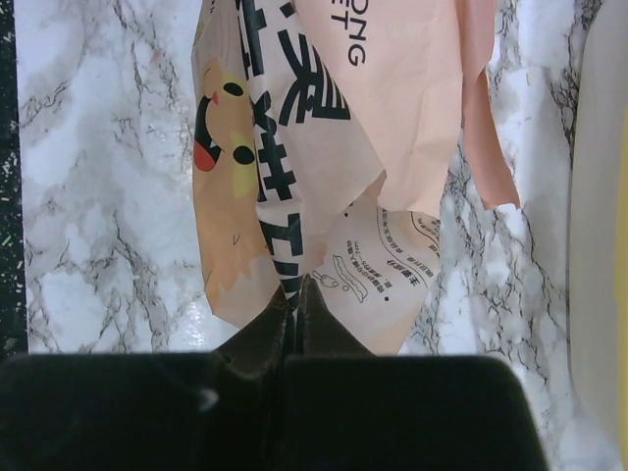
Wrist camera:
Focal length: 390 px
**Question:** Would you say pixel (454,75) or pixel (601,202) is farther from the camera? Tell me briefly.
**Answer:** The more distant is pixel (601,202).

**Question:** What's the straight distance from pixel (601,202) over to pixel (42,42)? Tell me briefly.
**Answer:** ~14.3 inches

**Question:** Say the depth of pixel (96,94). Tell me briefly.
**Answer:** It's about 10.0 inches away.

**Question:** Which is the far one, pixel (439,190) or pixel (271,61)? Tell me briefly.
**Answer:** That would be pixel (439,190).

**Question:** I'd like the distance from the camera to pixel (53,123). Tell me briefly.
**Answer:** The depth is 10.0 inches.

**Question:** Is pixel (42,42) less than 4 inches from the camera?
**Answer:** No

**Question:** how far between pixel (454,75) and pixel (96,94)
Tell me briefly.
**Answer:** Best guess: 9.0 inches.

